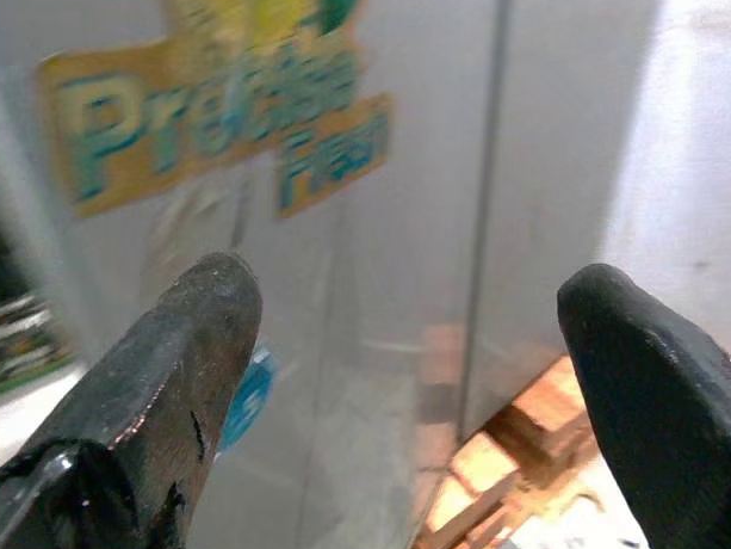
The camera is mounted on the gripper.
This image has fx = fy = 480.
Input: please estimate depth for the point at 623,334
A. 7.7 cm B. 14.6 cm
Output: A. 7.7 cm
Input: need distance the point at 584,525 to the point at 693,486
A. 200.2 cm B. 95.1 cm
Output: B. 95.1 cm
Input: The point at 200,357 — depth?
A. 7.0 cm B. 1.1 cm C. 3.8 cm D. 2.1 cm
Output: A. 7.0 cm
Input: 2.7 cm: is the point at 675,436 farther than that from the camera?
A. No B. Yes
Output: B. Yes
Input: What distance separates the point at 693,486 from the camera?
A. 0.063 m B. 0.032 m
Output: A. 0.063 m
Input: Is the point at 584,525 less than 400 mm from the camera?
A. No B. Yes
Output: A. No
